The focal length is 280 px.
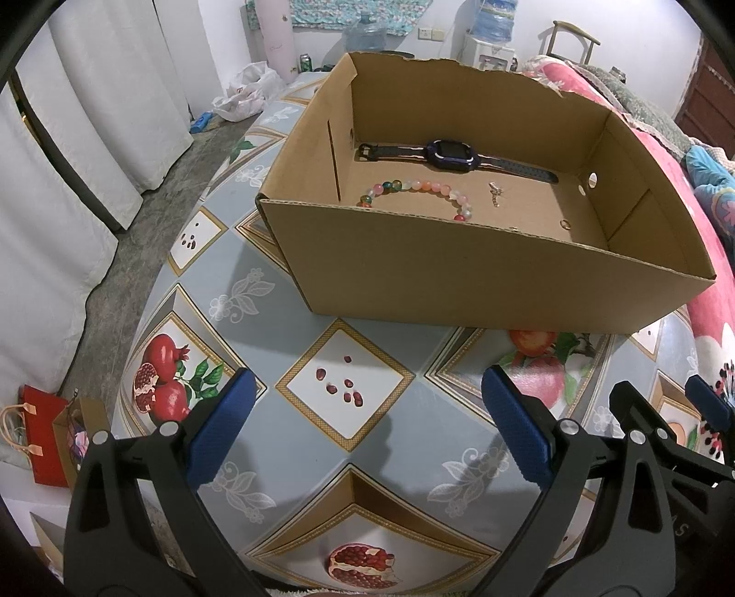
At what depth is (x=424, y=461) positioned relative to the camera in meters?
0.154

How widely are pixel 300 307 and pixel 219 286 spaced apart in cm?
7.7

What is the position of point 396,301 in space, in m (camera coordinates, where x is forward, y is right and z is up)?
(0.163, 0.015, -0.004)

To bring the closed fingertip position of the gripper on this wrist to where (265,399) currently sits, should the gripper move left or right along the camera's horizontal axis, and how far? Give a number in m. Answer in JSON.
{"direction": "left", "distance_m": 0.072}

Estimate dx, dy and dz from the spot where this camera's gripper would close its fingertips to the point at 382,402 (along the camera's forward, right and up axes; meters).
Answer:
(0.043, 0.009, -0.036)

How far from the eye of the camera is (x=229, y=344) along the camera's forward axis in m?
0.193

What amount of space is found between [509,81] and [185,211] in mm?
1137

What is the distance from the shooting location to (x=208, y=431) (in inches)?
2.58

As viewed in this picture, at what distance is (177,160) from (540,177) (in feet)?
4.934

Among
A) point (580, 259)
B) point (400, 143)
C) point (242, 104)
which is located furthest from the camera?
point (242, 104)

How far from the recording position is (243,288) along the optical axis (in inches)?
8.40

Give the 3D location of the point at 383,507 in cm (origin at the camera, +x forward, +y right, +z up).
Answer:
(14.1, 0.9, -13.5)

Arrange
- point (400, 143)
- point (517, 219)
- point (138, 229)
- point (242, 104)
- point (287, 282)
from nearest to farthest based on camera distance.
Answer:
point (287, 282) → point (517, 219) → point (400, 143) → point (138, 229) → point (242, 104)

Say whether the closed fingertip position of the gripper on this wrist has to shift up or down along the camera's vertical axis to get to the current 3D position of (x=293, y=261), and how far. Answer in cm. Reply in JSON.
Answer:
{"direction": "up", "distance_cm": 5.1}

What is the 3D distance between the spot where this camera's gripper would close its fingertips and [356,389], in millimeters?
56

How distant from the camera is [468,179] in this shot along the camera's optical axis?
259 millimetres

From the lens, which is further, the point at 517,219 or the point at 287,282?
the point at 517,219

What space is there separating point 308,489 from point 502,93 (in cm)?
37.6

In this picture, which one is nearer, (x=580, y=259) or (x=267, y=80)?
(x=580, y=259)

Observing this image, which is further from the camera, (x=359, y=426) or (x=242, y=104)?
(x=242, y=104)

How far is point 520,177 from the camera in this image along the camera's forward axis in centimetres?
26.3

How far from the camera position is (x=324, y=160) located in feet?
0.580

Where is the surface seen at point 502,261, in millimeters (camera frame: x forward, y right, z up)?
(110, 56, 13)

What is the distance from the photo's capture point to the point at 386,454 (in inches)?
6.20

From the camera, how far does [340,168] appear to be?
0.741 feet

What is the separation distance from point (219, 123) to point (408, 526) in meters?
1.797
